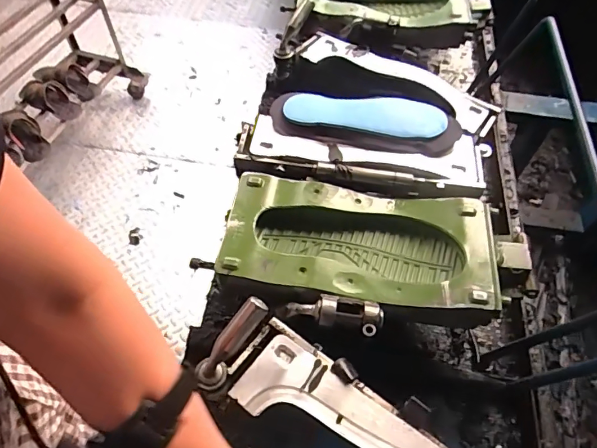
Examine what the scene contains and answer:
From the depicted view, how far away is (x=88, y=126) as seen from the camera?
185.2cm

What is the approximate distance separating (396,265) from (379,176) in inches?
5.12

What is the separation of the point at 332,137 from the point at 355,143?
3.6 centimetres

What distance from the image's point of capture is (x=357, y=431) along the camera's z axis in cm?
45.4

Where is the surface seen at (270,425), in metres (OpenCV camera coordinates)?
(-0.038, 0.272, 0.593)

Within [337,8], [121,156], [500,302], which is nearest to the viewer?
[500,302]

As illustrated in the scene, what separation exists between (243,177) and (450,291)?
1.047 ft

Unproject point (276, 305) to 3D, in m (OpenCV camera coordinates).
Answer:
(-0.028, 0.103, 0.560)

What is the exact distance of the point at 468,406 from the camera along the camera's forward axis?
0.61 metres

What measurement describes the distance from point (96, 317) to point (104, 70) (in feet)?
6.34

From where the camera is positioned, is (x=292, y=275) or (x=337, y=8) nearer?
(x=292, y=275)

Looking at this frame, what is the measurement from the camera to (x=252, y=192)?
24.19 inches

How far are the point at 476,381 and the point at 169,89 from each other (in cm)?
182.6

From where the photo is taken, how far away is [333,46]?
82.9 centimetres

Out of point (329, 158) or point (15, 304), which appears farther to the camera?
point (329, 158)

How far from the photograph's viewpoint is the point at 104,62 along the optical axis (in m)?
1.89

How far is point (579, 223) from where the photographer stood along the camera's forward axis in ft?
4.79

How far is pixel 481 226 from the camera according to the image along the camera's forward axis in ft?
1.93

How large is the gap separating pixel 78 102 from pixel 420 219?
153.1cm

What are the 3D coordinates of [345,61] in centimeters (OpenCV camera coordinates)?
(8.6, -29.7, 80.3)

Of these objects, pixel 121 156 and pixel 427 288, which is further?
pixel 121 156

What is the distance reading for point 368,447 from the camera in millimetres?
443

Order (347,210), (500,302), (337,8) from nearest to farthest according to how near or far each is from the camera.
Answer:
(500,302) → (347,210) → (337,8)
